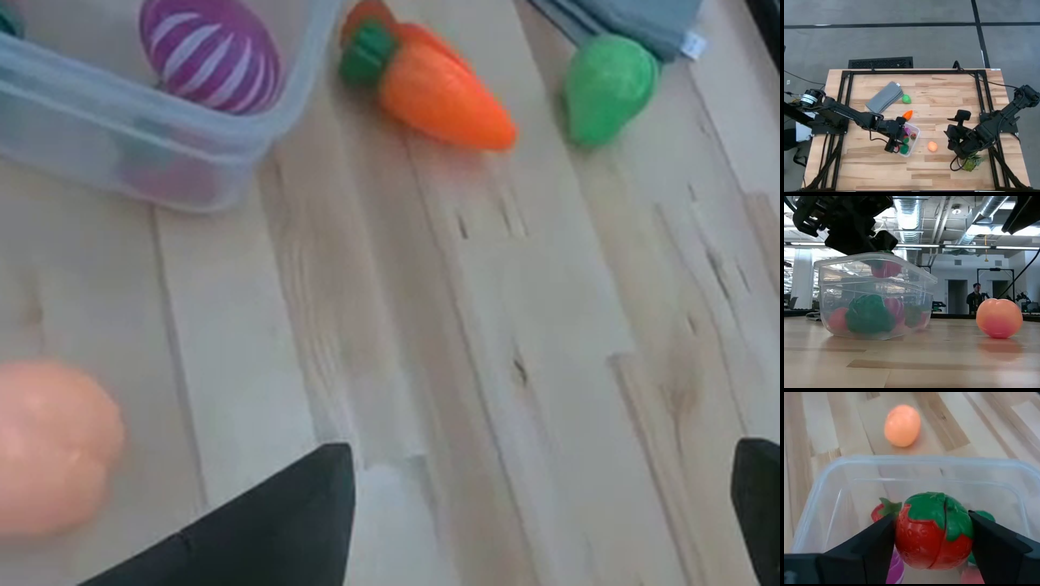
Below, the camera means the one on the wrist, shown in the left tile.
Query: I need the distance between the fingertips and the orange ball located at (20, 449). Tell me briefly.
Result: Close to 163 mm.
